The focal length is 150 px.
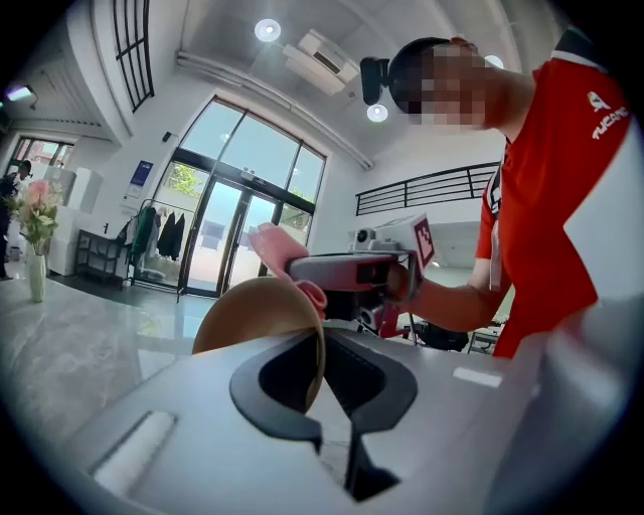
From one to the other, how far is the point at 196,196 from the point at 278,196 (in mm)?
1765

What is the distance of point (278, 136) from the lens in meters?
3.366

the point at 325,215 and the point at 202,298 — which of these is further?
the point at 325,215

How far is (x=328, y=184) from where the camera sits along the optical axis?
408.6cm

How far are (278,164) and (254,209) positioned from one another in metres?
1.355

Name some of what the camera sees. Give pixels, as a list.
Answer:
- cloth [277,247]

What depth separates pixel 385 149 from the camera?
4186 mm

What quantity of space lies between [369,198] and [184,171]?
474.5cm

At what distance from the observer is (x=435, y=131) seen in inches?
113.26

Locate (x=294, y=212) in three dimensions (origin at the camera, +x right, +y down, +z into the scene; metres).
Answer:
(-0.590, -1.055, 3.755)

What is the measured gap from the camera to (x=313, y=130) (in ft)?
11.848

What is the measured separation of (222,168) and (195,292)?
8.521ft

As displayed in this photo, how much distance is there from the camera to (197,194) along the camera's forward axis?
2432 millimetres

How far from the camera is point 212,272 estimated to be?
2719mm

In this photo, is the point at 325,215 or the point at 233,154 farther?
the point at 325,215

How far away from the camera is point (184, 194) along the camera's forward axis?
89.79 inches

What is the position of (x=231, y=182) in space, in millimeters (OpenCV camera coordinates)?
(-1820, -1529, 2819)
